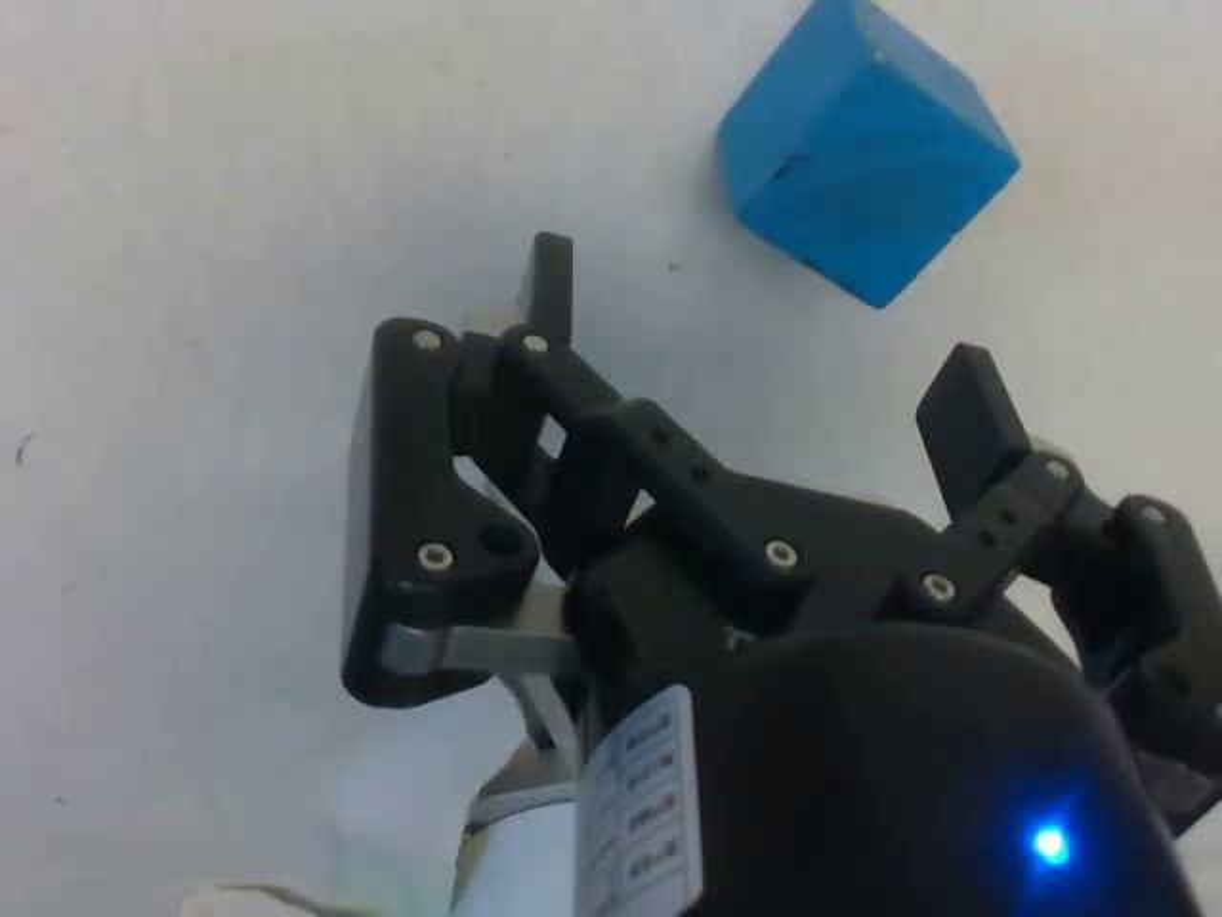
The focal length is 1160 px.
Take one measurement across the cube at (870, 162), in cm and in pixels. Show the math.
Physical span ≈ 6.7 cm
Endpoints: (758, 74), (957, 230)
Span in the image = √((957 − 758)² + (230 − 74)²) = 253 px
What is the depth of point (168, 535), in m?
0.417
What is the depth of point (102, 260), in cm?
34.2
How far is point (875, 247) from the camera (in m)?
0.283
